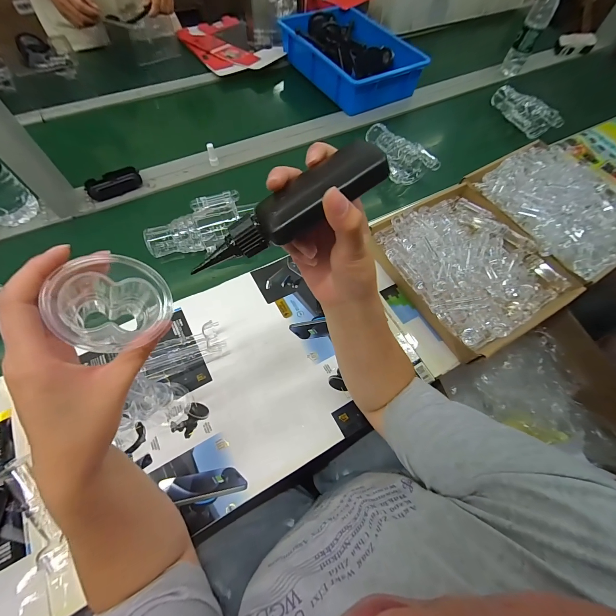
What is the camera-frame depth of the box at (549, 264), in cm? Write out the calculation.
Edge pixels: (419, 201), (529, 331)
True size parallel to the image plane ≈ 32.3 cm
Size in the image = sqrt((529 - 419)^2 + (331 - 201)^2) = 170 px
Focal length ≈ 290 px
Depth = focal length * true size / size in the image = 290 * 32.3 / 170 = 55.1 cm
